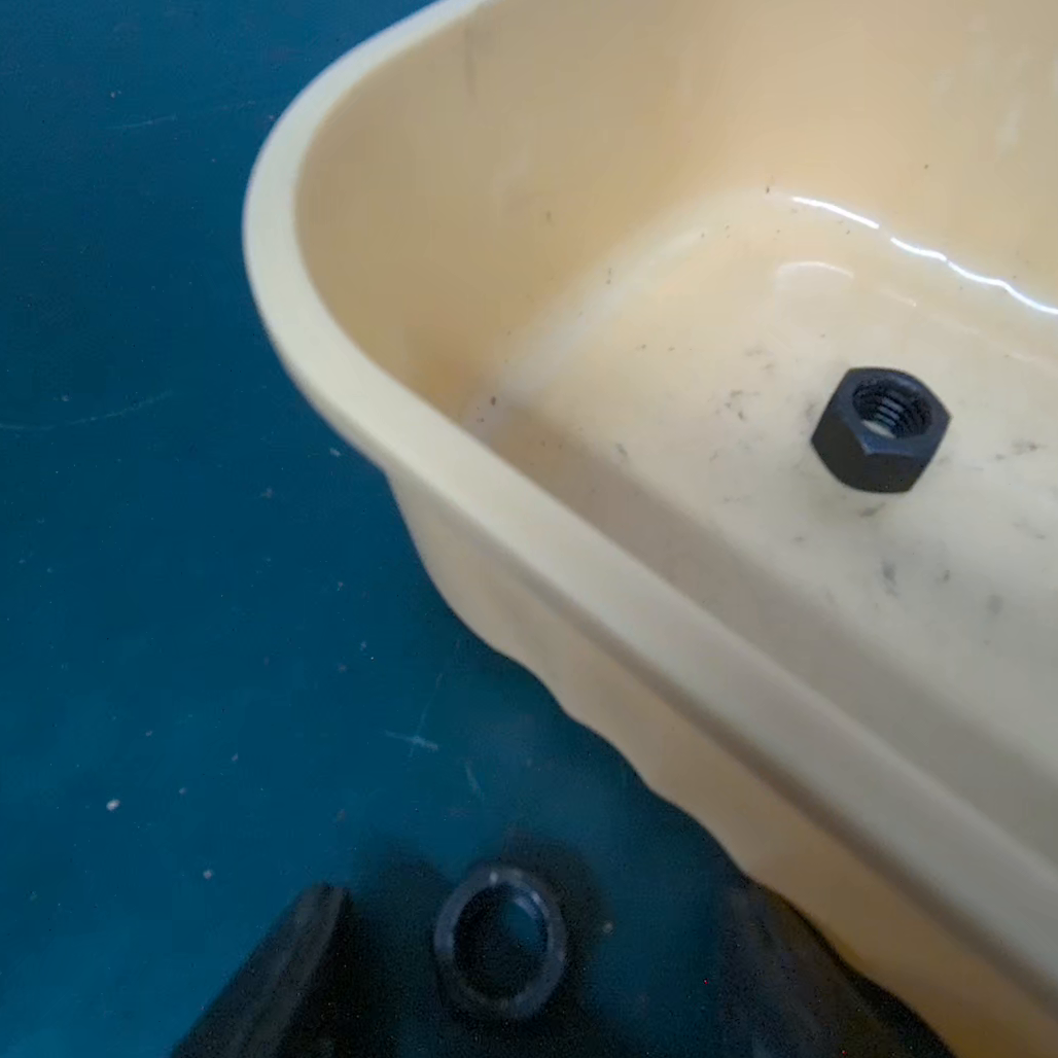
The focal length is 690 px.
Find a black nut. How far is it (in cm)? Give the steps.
Position in the image: (882, 427)
Edge pixels: (853, 486), (907, 374)
Span in the image = √((907 - 853)² + (486 - 374)²) = 124 px
Actual span ≈ 2.3 cm
Distance from the camera = focal length × actual span / span in the image = 690 × 2.3 / 124 = 12.8 cm
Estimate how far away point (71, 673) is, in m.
0.122
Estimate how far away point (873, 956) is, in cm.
9.0
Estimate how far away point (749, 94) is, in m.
0.169
